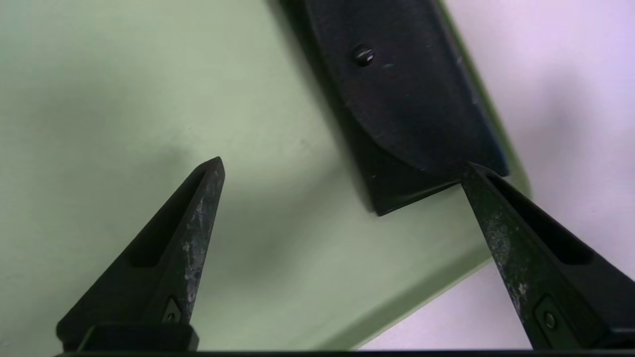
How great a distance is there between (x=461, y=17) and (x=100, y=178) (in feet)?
0.756

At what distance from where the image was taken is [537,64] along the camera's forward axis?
8.28 inches

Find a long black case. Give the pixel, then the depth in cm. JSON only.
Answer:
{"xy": [412, 98], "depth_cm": 15.6}

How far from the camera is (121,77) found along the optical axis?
0.165m

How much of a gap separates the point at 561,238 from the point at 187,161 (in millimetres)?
163

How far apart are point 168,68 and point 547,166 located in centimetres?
24.4

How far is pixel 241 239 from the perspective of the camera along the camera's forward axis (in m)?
0.178

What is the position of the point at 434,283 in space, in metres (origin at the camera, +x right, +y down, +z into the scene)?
(0.073, 0.064, 0.198)

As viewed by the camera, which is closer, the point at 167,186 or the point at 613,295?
the point at 613,295

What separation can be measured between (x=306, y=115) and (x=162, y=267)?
0.418 feet

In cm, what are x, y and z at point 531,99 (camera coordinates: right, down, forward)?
(14.2, -5.4, 21.0)

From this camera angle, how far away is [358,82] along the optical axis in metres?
0.155

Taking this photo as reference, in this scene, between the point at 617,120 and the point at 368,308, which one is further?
the point at 617,120

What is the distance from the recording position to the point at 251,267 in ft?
0.590

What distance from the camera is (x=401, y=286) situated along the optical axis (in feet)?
0.643

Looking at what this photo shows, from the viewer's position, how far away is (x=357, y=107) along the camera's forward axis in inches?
6.19

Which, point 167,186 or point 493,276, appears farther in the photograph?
point 493,276

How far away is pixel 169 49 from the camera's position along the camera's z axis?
0.169 metres
